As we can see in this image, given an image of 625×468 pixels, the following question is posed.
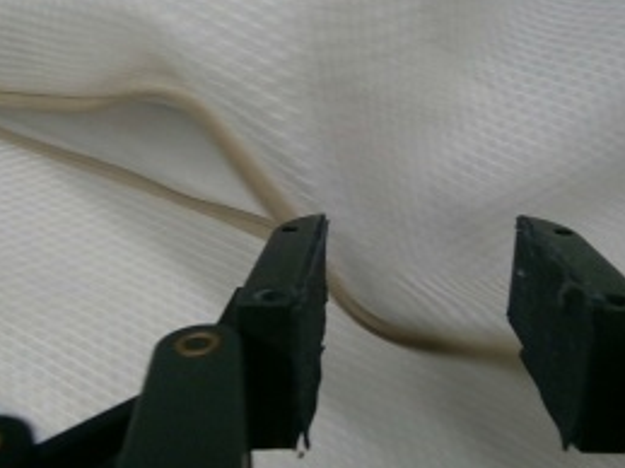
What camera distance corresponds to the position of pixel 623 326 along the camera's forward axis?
0.226ft

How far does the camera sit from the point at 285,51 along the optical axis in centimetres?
15.3

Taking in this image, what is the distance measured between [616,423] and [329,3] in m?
0.128

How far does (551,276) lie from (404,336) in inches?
3.45

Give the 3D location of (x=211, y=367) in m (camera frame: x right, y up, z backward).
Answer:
(-0.012, -0.017, -0.068)

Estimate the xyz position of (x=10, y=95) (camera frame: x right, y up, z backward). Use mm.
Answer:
(-108, 50, -198)

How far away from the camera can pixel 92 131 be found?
197 millimetres

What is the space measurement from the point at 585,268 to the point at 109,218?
16.1 centimetres

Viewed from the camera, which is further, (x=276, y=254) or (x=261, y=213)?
(x=261, y=213)

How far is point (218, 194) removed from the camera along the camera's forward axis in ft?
0.619

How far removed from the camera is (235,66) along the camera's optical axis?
0.156 m

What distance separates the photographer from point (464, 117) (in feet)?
0.561

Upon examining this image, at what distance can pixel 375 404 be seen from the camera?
0.532 ft

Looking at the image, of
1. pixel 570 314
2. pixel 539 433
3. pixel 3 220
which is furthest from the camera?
pixel 3 220

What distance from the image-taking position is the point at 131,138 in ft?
0.636

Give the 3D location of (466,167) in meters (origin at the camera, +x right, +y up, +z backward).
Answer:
(0.052, 0.022, -0.170)

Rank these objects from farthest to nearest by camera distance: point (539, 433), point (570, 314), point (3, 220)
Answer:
point (3, 220)
point (539, 433)
point (570, 314)

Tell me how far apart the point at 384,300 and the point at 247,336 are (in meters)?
0.098

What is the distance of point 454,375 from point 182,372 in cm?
11.6

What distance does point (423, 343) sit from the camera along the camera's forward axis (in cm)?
16.6

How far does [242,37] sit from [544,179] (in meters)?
0.108

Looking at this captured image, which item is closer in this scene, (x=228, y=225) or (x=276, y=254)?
(x=276, y=254)
